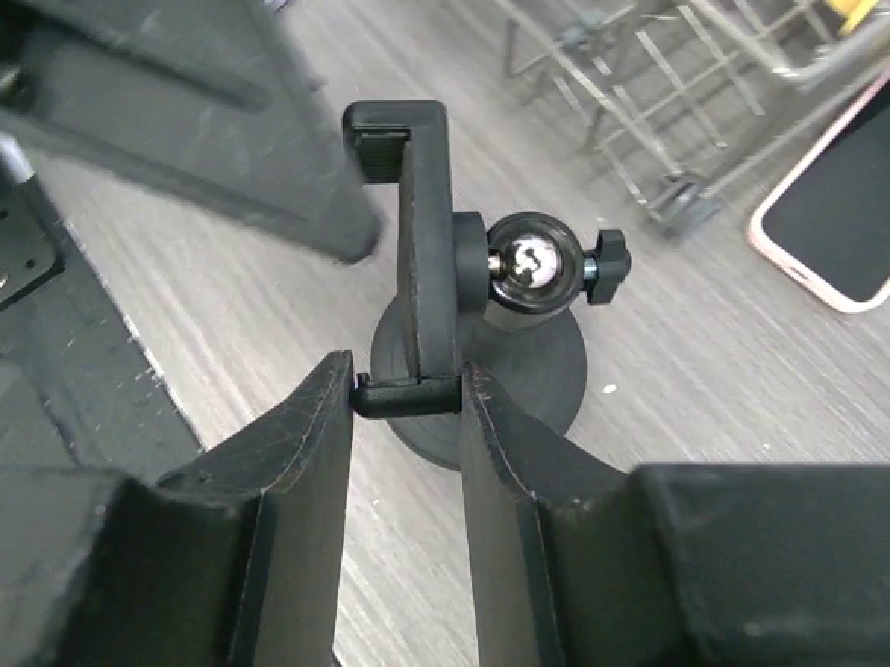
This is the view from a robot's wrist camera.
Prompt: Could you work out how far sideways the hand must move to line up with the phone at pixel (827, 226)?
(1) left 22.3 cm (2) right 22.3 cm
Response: 2

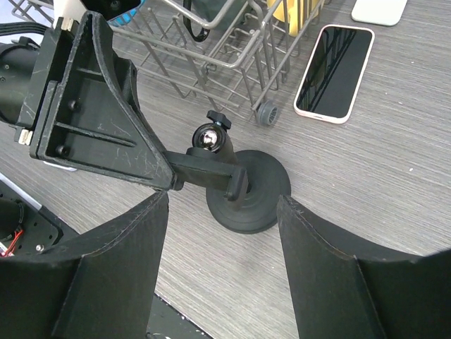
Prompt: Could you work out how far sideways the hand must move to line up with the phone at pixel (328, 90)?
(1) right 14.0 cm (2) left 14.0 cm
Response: 1

